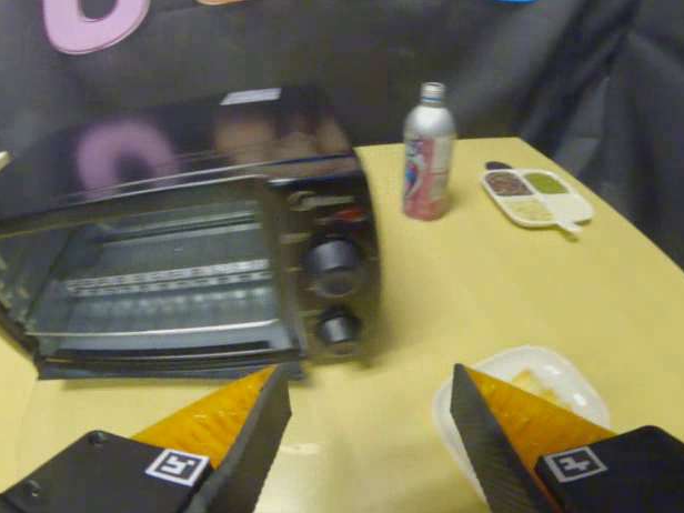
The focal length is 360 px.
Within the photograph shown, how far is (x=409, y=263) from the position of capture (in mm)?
403

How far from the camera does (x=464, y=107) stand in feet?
2.171

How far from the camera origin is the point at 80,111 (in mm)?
544

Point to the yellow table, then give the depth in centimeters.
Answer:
[659,310], 30.2 centimeters

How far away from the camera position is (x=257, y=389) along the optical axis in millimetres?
126

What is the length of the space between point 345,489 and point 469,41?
0.793 m

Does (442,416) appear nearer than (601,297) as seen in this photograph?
Yes

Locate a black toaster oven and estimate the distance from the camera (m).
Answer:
(181, 243), 0.397 m

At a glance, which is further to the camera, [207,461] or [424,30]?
[424,30]

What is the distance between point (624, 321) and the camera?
0.303 m

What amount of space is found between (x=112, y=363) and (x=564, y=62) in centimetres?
98.1

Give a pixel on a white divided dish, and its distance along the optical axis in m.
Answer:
(536,197), 0.466 m

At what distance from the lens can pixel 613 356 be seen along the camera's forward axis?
0.274 m

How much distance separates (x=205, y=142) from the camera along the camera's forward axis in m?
0.219

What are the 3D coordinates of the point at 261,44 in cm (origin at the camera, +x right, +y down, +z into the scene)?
(-15.4, -42.4, 53.1)

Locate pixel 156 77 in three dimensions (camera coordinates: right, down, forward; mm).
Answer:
(-362, -374, 539)

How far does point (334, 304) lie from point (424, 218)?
0.858 feet

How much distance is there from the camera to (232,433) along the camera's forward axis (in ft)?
0.309

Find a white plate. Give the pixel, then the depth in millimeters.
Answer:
[547,371], 271 millimeters

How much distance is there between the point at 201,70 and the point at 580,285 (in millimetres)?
713

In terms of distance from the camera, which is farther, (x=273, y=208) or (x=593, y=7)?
(x=593, y=7)
